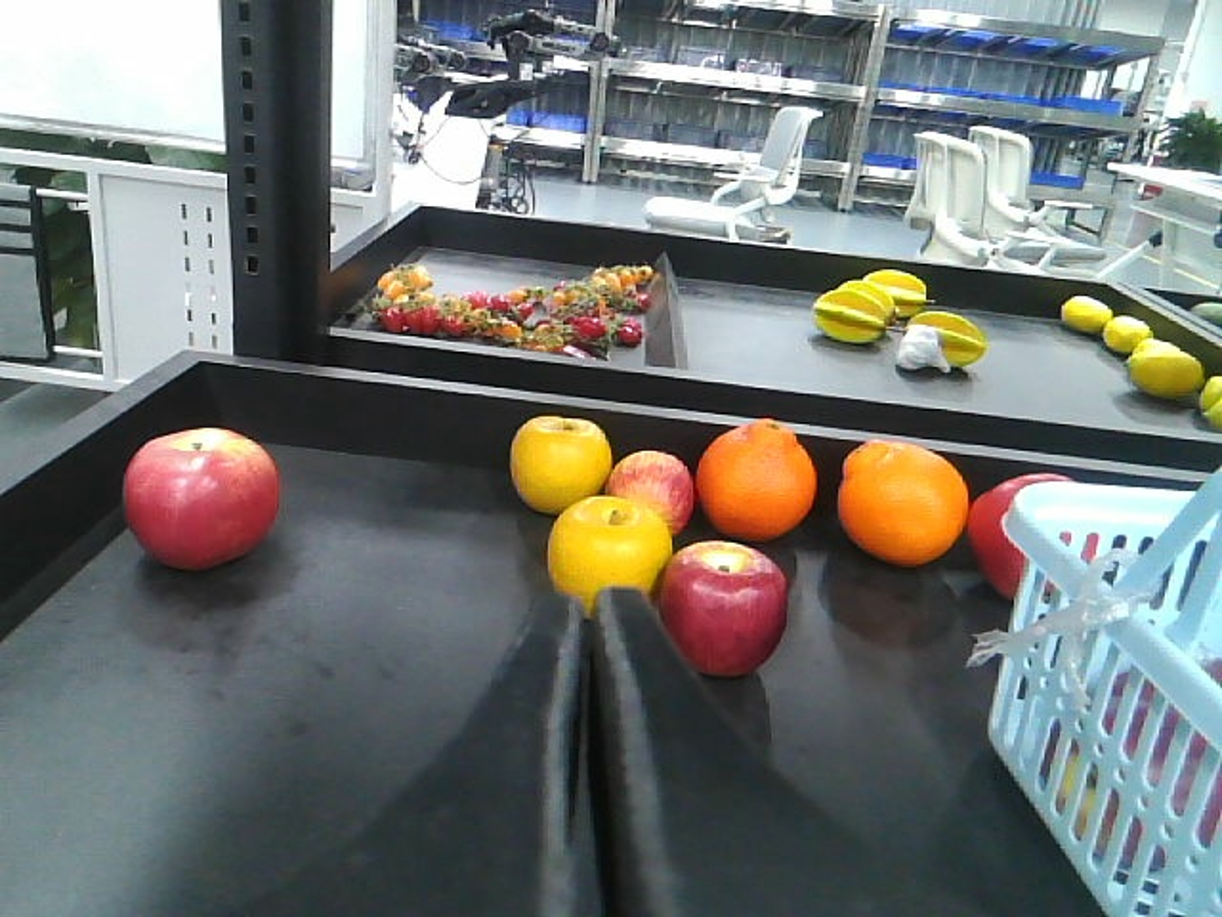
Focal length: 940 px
Query: Is the loose red apple wider than what fits between fingers that open to 10 cm?
Result: Nope
Query: Please state how far the loose red apple seen at <726, 606> has to travel left/right, up/down and forward/back, in directions relative to the camera, to get to the yellow fruit seen at <611, 551>. Answer in cm. Count left and up and forward as positive.
Result: (6.7, 2.7, 4.2)
